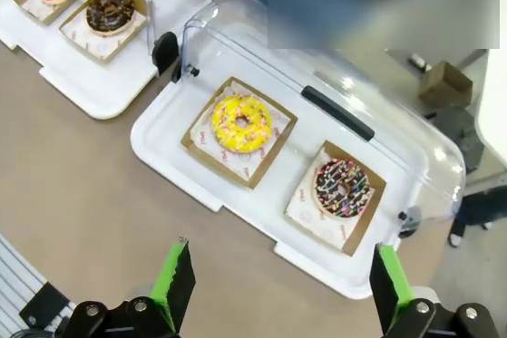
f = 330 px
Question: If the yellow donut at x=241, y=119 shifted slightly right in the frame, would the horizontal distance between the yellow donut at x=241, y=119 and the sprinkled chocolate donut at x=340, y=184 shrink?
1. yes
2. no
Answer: 1.

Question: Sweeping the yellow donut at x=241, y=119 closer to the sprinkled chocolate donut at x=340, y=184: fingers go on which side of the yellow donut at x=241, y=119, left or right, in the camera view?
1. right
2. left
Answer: 2.

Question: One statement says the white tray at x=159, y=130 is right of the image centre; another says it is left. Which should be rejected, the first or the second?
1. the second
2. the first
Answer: 2.

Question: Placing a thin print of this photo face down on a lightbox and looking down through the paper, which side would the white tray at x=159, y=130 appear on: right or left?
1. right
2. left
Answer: 1.

